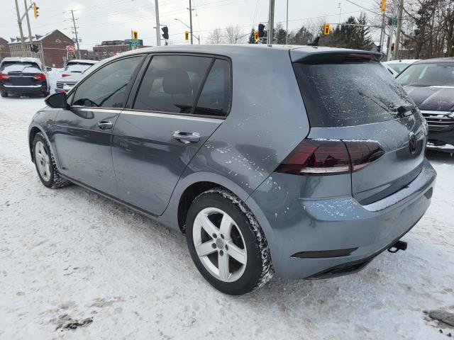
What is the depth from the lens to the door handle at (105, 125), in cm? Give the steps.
Opposite edges: (97, 125), (112, 124)
True size across the line of sight ≈ 11.6 cm
Size in the image = √((112 − 97)² + (125 − 124)²) = 15 px
Focal length ≈ 340 px
Distance from the camera = focal length × true size ÷ size in the image = 340 × 11.6 ÷ 15 = 262.9 cm
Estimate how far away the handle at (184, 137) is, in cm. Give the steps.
Opposite edges: (172, 136), (200, 138)
True size across the line of sight ≈ 15.7 cm
Size in the image = √((200 − 172)² + (138 − 136)²) = 28 px
Distance from the camera = focal length × true size ÷ size in the image = 340 × 15.7 ÷ 28 = 190.6 cm
